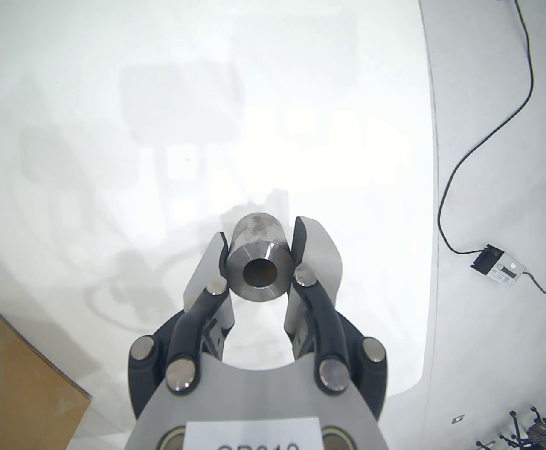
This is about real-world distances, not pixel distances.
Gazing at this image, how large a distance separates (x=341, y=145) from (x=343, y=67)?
0.044 meters

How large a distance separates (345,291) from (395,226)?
0.068 m

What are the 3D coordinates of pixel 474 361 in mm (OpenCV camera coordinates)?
(1406, 885, 1268)

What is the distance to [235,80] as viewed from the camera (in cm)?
11.2

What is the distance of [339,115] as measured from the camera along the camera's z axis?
0.123 metres

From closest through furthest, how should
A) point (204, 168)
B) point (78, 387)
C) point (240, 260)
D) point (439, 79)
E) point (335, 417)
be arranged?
point (335, 417)
point (240, 260)
point (204, 168)
point (78, 387)
point (439, 79)

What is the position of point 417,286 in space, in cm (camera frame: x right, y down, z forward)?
(13.7, 5.3, 18.3)

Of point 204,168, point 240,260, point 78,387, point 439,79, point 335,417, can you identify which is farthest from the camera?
point 439,79

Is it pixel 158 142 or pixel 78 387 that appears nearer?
pixel 158 142

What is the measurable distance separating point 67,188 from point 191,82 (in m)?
0.105

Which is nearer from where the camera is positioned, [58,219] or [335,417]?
[335,417]

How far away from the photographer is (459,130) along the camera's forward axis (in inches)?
28.47

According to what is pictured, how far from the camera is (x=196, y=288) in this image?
0.091 metres

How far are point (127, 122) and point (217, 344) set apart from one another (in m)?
0.129

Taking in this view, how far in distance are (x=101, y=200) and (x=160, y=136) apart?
60 millimetres

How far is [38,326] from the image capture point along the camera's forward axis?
0.571ft

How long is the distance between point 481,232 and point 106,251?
4.456 feet

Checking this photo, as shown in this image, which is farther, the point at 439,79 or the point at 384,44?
the point at 439,79

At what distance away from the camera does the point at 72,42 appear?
0.314 feet

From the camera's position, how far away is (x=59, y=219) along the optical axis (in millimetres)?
136

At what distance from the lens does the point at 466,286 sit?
3.322 ft

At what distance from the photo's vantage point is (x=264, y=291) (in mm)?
108

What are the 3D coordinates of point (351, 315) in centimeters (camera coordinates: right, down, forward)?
(7.9, 8.2, 19.0)
